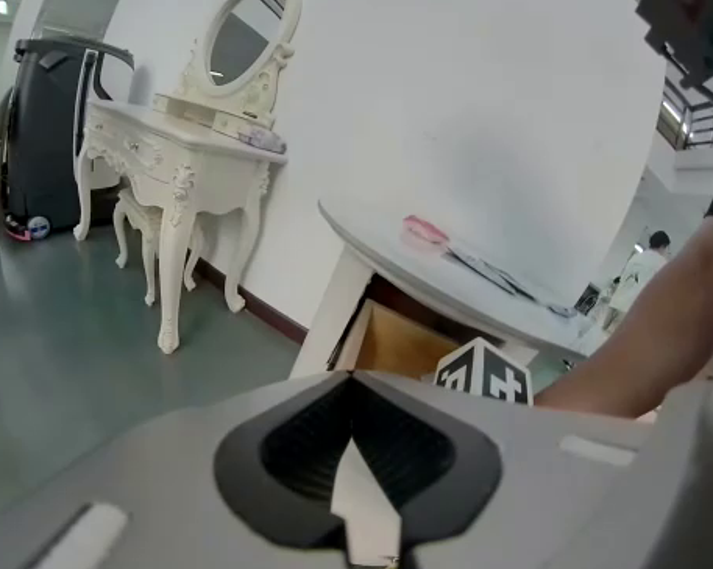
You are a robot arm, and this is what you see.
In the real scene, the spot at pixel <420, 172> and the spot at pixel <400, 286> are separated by 24.3 in, point to point.
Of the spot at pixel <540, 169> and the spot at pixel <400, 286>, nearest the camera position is the spot at pixel <400, 286>.
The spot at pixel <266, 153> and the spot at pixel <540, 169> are 37.4 in apart.
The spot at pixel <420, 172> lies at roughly 28.6 in from the camera.
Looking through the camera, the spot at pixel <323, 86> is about 27.3 in away.
